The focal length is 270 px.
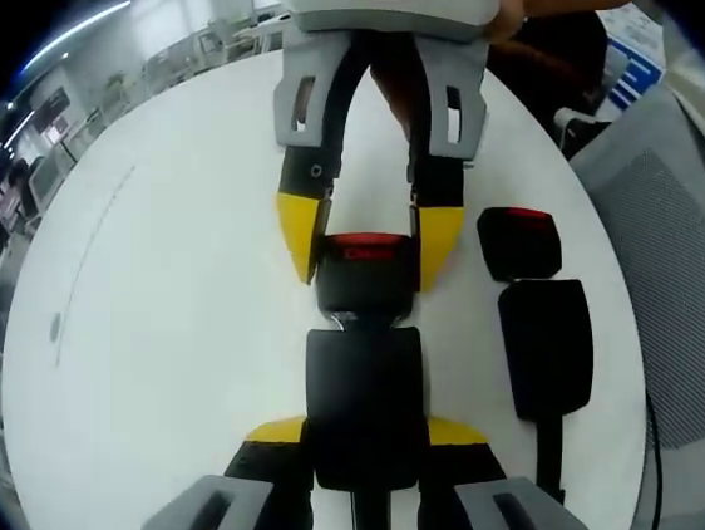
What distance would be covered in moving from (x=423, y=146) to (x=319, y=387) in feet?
0.361

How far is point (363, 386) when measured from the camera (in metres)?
0.094

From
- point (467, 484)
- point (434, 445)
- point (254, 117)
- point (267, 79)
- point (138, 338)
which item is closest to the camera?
point (467, 484)

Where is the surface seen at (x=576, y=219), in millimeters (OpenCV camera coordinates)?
(200, -47, 175)

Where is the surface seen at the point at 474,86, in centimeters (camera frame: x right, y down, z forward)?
(5.3, -8.2, 9.0)

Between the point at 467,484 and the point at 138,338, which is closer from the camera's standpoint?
the point at 467,484

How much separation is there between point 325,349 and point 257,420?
64mm

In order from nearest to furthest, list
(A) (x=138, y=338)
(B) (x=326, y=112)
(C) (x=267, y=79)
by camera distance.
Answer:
(B) (x=326, y=112)
(A) (x=138, y=338)
(C) (x=267, y=79)

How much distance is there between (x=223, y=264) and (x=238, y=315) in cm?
4.1

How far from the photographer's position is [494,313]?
0.460 ft

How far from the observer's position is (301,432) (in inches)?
3.24

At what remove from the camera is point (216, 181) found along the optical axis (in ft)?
0.693

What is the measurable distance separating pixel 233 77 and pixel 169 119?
0.488ft

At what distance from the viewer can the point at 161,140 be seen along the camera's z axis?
0.286 m

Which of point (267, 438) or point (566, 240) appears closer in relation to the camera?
point (267, 438)

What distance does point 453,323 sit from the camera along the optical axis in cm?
13.9

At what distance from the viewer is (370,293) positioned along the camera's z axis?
0.415 ft

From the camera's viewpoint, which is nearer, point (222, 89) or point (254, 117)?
point (254, 117)

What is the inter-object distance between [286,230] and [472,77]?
0.377 ft

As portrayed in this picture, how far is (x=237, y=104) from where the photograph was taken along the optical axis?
29.4cm

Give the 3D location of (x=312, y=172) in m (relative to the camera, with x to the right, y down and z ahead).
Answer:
(-0.018, -0.042, 0.114)

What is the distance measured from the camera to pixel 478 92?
0.298 feet

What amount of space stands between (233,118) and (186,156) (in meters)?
0.076
